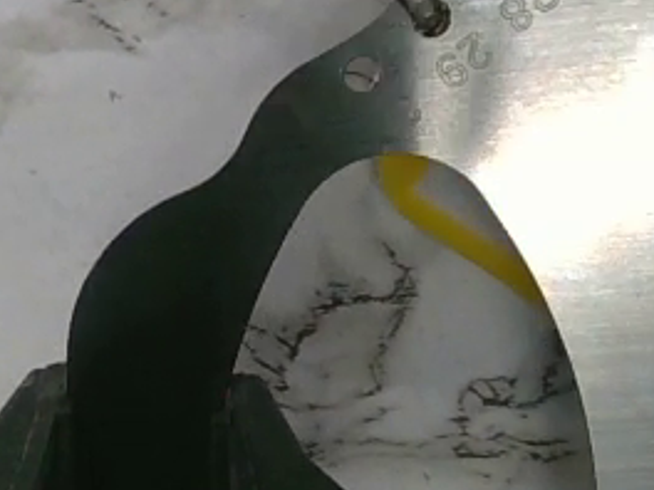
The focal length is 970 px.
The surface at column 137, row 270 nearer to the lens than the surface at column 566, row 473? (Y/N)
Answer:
Y.
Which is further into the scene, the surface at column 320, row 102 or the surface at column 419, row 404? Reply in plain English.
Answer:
the surface at column 419, row 404
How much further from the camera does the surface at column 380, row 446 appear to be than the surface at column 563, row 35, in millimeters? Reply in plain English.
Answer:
The surface at column 380, row 446 is 44 millimetres farther back.
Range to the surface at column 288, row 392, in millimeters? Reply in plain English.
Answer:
161 millimetres or so.
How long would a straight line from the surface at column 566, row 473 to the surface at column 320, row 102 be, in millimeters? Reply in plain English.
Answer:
They're about 73 millimetres apart.
